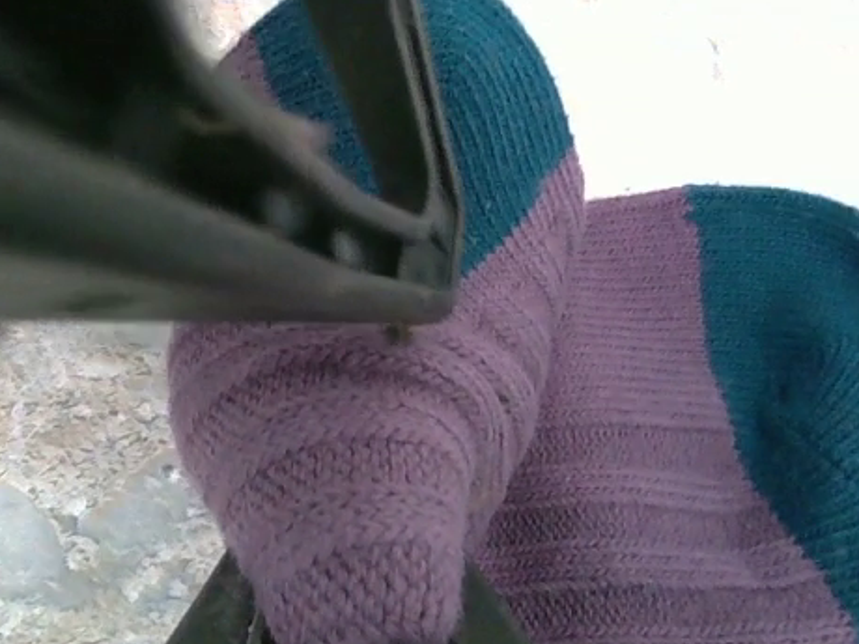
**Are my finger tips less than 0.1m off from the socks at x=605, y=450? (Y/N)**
Y.

